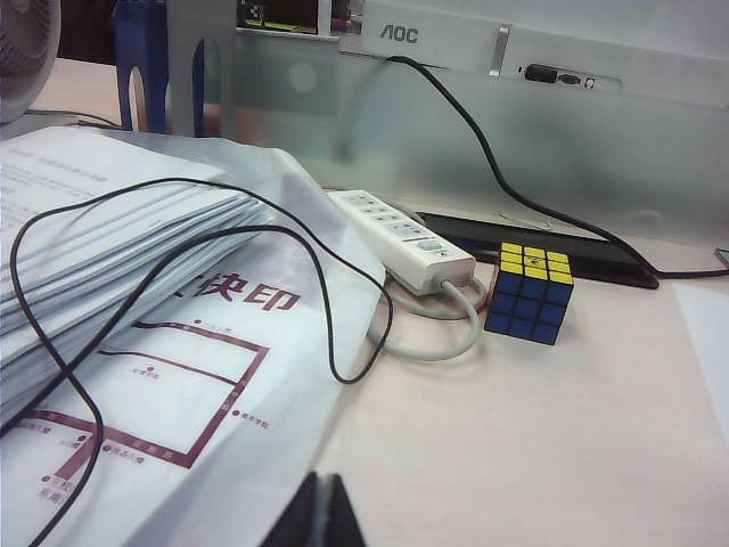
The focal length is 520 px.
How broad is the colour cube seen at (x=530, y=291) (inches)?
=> roughly 2.3 in
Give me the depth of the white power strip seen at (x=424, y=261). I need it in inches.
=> That's 17.0 in.
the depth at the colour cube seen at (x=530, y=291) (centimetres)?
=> Estimated at 40.5 cm.
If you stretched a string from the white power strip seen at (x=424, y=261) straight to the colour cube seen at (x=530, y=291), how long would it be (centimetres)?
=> Best guess: 8.8 cm.
